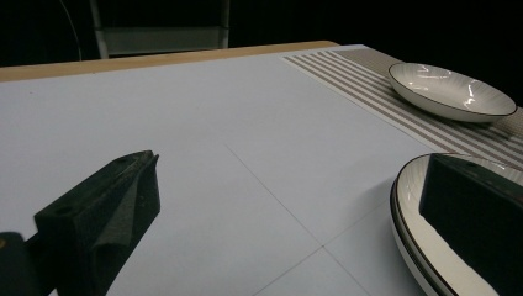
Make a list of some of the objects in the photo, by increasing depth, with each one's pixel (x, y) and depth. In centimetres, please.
white bowl: [436, 267], 18.2 cm
white bowl: [440, 91], 45.9 cm
striped placemat: [362, 74], 48.4 cm

